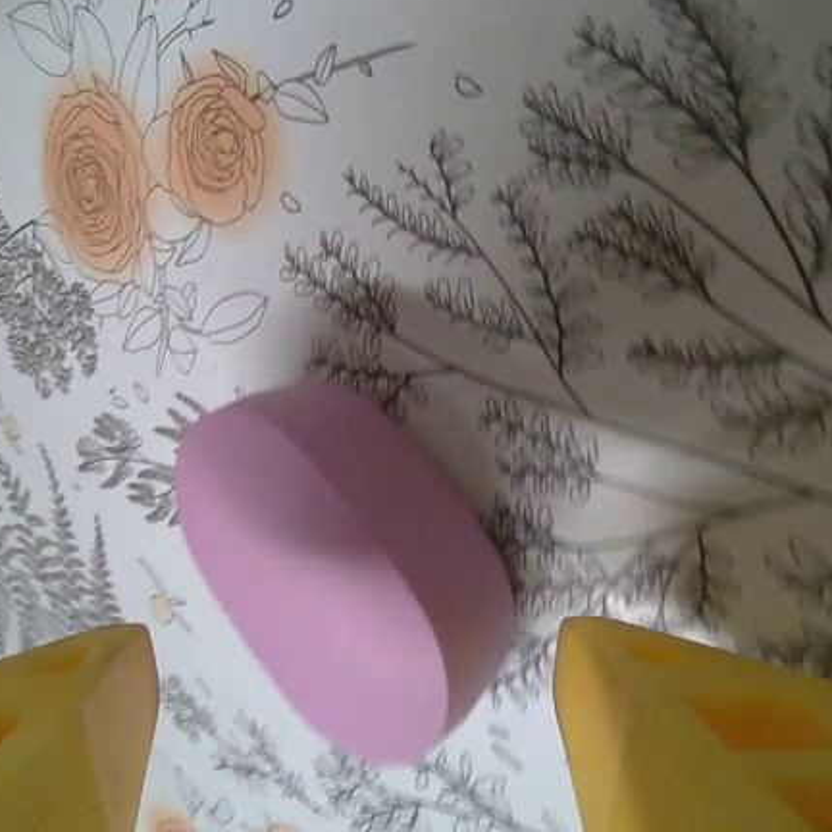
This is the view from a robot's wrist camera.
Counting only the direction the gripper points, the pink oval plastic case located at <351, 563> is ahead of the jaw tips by 1.1 cm.
